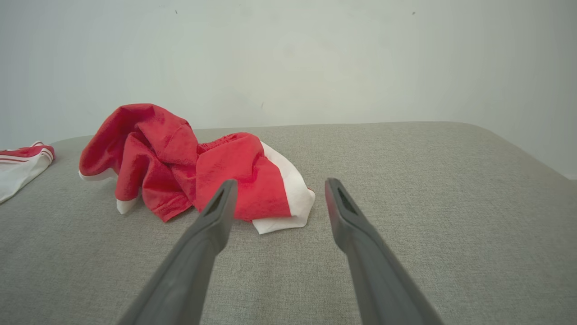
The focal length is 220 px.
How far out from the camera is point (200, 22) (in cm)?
54.3

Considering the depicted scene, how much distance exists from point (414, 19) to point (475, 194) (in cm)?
47.9

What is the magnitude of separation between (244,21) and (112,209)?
51.7cm

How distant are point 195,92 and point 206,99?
3.6cm

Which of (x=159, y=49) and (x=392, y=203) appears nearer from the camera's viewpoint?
(x=392, y=203)

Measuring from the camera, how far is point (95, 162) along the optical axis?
25.0 centimetres

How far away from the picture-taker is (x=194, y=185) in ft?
0.751

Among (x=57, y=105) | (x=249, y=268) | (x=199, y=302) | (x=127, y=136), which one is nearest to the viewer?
(x=199, y=302)

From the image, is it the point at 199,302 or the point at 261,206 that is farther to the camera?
the point at 261,206

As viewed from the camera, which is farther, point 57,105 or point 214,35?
point 57,105

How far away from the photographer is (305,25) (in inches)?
20.86

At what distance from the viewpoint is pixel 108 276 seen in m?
0.200

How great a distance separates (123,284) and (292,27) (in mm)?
600

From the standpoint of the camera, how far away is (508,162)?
0.995ft

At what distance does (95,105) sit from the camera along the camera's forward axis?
2.245 feet

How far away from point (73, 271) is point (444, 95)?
80.4 centimetres

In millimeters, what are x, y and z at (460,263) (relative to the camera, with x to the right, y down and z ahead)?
(147, 71, 184)

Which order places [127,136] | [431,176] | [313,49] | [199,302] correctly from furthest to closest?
1. [313,49]
2. [431,176]
3. [127,136]
4. [199,302]

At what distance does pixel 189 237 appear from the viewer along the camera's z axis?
76mm

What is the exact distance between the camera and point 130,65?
0.611 metres

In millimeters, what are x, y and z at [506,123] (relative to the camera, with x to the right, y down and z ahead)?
(623, -164, 604)

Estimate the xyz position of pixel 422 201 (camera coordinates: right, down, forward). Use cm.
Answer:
(14.8, 2.4, 24.1)

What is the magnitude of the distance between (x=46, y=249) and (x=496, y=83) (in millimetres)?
936
